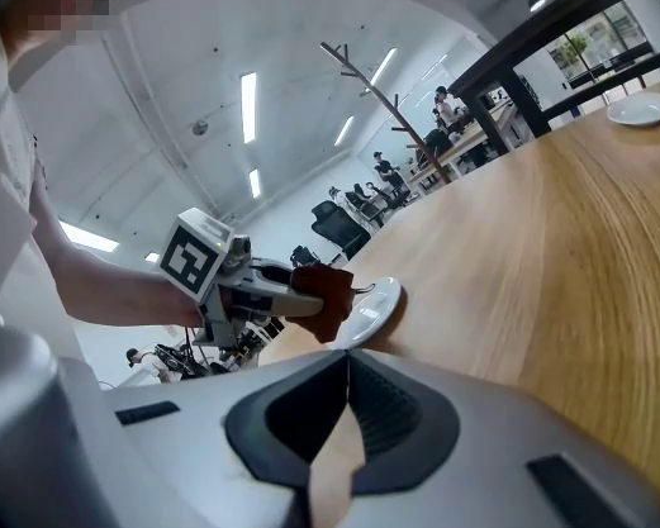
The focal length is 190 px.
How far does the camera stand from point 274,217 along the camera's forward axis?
5.19 m

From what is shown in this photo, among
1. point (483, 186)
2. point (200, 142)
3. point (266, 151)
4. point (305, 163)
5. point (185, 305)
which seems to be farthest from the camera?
point (305, 163)

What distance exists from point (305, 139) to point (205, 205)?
3.10 meters

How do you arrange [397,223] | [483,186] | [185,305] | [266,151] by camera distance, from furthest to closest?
[266,151] → [397,223] → [483,186] → [185,305]

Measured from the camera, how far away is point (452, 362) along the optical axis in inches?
5.18

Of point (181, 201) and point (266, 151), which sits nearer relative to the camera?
point (181, 201)

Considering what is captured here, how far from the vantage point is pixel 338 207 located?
2005mm

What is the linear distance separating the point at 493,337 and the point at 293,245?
5.28m

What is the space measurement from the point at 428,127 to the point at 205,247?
516.1 centimetres

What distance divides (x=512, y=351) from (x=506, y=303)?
49 mm

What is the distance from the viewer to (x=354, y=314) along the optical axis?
12.94 inches

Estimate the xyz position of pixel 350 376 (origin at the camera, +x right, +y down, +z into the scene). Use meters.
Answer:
(0.011, 0.064, 0.099)

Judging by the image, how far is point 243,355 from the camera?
13.233 feet

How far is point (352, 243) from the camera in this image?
67.08 inches

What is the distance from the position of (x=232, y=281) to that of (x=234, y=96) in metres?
3.66

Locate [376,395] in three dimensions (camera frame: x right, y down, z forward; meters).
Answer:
(0.021, 0.061, 0.077)

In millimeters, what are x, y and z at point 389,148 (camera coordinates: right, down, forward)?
(1600, -3193, 4640)

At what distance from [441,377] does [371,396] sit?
0.03m

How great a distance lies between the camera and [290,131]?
4.02 metres

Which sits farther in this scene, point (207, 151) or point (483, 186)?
point (207, 151)

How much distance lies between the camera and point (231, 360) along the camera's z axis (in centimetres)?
394.1

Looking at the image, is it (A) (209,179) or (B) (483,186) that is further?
(A) (209,179)

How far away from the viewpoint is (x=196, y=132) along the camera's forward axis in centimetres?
166.6
